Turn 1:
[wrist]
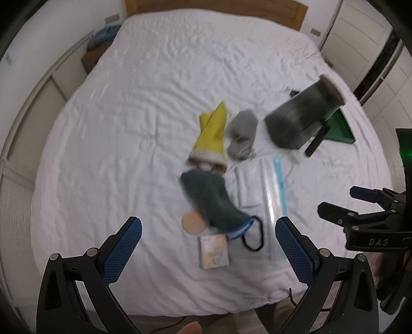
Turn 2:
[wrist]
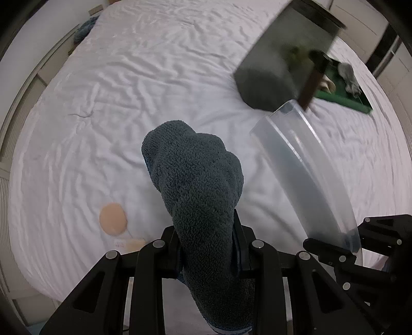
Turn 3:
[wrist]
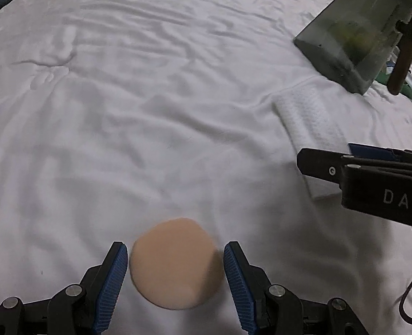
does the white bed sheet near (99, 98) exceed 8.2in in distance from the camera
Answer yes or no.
No
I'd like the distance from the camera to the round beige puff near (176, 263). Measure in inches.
4.5in
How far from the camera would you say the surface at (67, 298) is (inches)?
2.3in
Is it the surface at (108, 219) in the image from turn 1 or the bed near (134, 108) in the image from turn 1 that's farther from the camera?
The bed near (134, 108) in the image from turn 1
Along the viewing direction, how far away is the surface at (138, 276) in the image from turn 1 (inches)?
10.1in
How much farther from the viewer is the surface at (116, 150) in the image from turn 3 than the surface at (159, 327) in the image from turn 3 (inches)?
1.9in
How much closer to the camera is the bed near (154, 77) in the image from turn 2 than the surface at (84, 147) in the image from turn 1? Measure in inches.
2.8in
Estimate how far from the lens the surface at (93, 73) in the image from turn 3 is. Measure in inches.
7.1in
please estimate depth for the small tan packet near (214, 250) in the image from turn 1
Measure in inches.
11.1in
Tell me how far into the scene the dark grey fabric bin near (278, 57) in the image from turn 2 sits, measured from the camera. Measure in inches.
6.4in
